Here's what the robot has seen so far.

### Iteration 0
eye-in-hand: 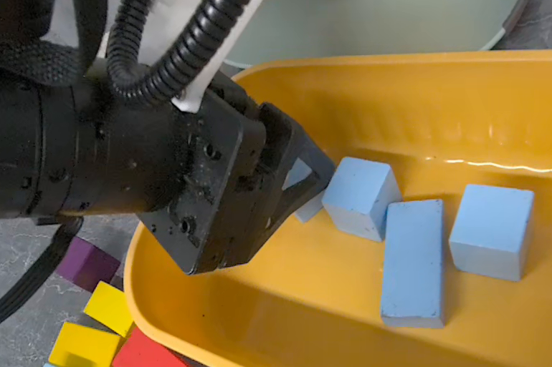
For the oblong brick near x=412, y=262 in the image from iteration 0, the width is 2.9 cm.

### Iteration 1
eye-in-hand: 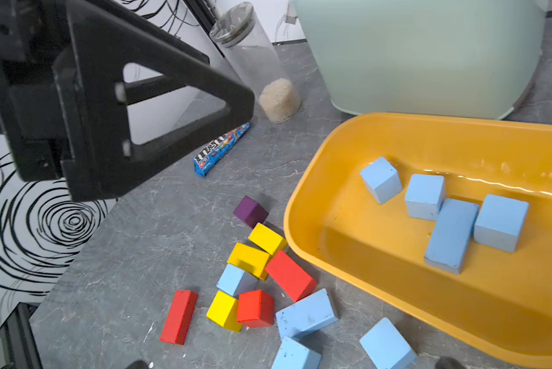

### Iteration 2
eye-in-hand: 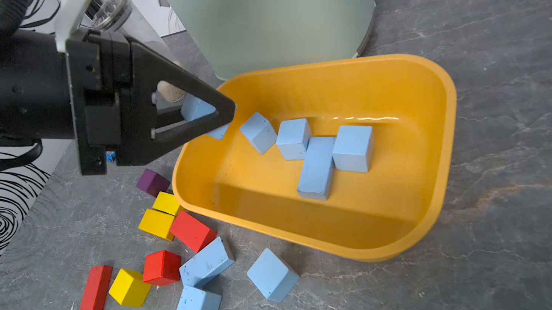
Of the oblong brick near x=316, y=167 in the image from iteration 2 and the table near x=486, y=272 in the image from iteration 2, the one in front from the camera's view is the table.
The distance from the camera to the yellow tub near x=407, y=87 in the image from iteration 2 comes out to 22.1 cm.
